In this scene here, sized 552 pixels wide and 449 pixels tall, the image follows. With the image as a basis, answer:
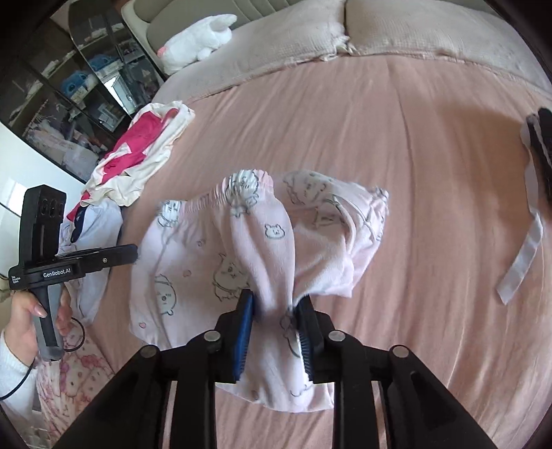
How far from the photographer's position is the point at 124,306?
25.3cm

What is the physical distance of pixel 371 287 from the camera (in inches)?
5.28

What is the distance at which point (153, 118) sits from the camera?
1.348 feet

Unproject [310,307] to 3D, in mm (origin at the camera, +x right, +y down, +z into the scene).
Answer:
(17, 33, 99)

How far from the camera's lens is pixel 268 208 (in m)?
0.130

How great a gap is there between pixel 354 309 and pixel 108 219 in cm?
39.7

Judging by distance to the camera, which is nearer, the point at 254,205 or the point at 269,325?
the point at 269,325

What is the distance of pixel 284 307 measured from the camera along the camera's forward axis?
4.24 inches

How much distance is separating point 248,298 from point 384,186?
5.31 inches

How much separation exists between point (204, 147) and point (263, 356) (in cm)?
30.8

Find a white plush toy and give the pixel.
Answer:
(196, 41)

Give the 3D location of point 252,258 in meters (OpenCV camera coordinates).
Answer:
(-0.013, 0.011, 0.118)

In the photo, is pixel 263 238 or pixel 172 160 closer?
pixel 263 238

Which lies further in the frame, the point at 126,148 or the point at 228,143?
the point at 126,148

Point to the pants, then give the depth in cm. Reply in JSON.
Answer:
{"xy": [255, 241], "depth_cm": 12.2}

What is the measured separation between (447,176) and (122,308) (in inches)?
17.04

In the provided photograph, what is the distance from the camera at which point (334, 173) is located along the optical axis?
0.179 meters

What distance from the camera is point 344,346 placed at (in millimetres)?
69

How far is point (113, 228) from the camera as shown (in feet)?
1.004
